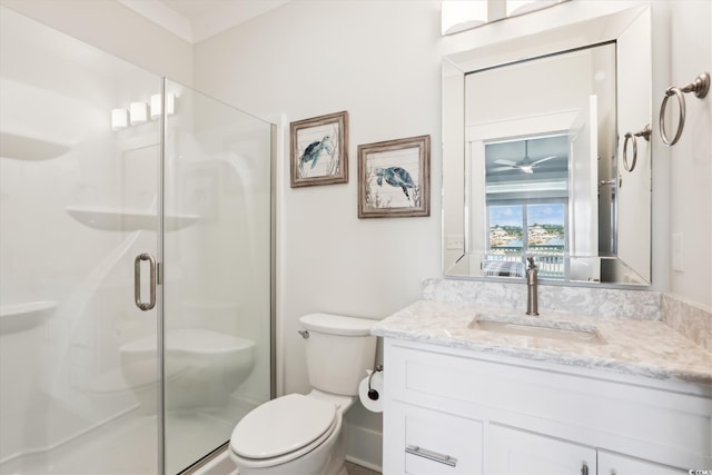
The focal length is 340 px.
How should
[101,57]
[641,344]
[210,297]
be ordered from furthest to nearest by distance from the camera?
[210,297] > [101,57] > [641,344]

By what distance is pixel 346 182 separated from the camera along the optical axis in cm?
183

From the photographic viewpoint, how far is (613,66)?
1.30 meters

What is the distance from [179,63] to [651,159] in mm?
2655

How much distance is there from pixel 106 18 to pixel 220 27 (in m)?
0.63

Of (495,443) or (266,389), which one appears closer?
(495,443)

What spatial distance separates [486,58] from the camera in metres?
1.49

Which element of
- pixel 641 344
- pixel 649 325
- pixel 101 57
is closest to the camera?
pixel 641 344

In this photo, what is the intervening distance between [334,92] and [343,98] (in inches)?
2.7

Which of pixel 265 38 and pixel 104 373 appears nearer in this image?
pixel 104 373

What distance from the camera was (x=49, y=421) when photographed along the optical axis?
1372 mm

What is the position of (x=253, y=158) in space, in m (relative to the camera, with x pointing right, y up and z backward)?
(-0.59, 0.45, -1.98)

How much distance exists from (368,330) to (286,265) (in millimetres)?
692

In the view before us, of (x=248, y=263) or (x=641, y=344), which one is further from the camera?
(x=248, y=263)

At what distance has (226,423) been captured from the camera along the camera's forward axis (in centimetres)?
183

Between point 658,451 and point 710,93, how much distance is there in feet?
3.04

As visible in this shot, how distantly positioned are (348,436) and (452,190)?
1.37 m

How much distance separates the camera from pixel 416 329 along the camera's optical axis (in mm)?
1111

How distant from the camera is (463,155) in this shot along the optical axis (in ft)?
5.08

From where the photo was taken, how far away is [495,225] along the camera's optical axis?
1.49m

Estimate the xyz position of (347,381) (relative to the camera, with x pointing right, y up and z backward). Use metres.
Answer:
(-0.04, -0.68, -1.62)

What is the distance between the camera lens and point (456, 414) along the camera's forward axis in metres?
1.02

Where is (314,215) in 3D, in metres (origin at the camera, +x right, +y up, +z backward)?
(-0.23, 0.12, -1.93)
